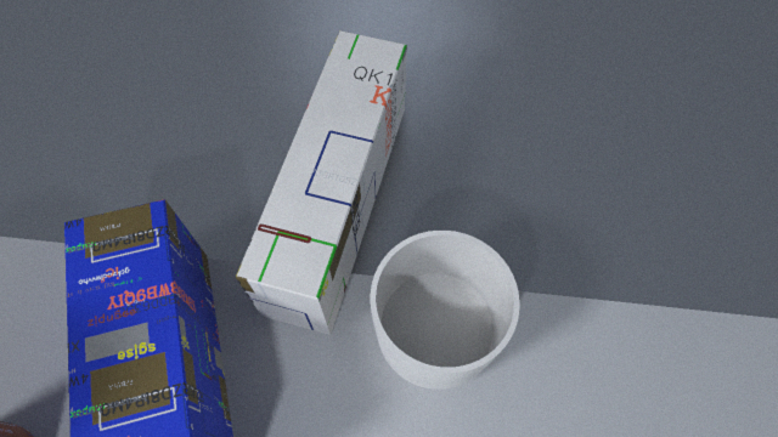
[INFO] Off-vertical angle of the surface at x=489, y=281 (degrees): 2
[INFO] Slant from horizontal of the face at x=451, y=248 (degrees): 88
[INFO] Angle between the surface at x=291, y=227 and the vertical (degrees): 90
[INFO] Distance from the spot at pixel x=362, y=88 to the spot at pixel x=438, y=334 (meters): 0.137
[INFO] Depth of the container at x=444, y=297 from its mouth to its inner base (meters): 0.047
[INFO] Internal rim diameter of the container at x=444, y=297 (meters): 0.063
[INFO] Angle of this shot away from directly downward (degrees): 26
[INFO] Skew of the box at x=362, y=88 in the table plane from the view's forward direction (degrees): 16
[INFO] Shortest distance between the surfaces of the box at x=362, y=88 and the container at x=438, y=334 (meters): 0.020
